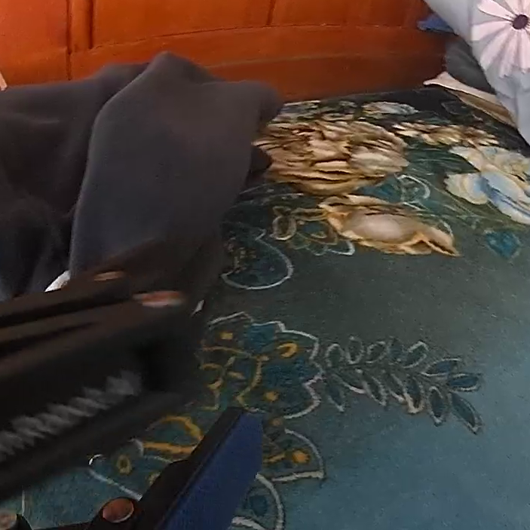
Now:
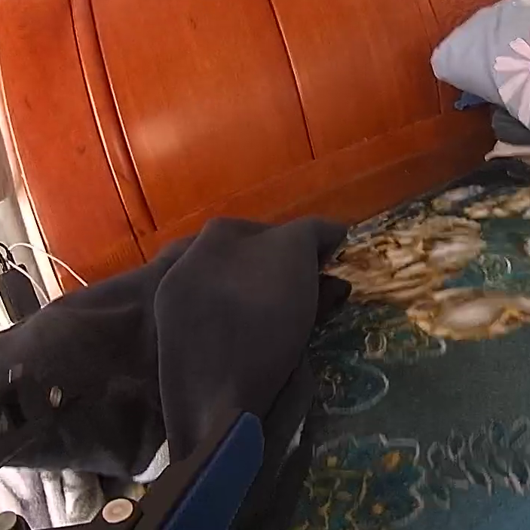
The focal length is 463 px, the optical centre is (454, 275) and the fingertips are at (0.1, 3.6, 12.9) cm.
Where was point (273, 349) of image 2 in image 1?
[197, 201]
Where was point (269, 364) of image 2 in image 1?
[190, 216]
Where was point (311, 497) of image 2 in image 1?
[202, 370]
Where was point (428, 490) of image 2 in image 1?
[323, 390]
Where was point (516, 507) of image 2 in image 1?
[408, 426]
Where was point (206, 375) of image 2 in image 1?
[127, 217]
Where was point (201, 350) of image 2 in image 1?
[124, 183]
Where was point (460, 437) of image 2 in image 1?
[359, 344]
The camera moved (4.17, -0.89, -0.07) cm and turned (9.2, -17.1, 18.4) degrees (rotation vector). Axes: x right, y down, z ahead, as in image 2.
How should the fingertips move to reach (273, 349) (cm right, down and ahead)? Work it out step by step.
In image 1: (197, 201)
Lens distortion: too large to triangulate
Depth ≈ 26.4 cm
Right of the camera ≈ -11.0 cm
Down from the camera ≈ 4.5 cm
Offset = (right, down, depth) − fingertips = (-11.0, 4.5, 26.4) − (0.1, 3.6, 12.9) = (-11.1, 0.9, 13.5) cm
If I closed now, would that point be between the fingertips? no
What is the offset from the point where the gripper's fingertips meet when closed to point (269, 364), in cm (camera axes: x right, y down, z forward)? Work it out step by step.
In image 1: (190, 216)
Lens distortion: too large to triangulate
Depth ≈ 25.3 cm
Right of the camera ≈ -10.9 cm
Down from the camera ≈ 5.2 cm
Offset = (right, down, depth) − fingertips = (-10.9, 5.2, 25.3) − (0.1, 3.6, 12.9) = (-11.0, 1.6, 12.4) cm
If I closed now, would that point be between the fingertips? no
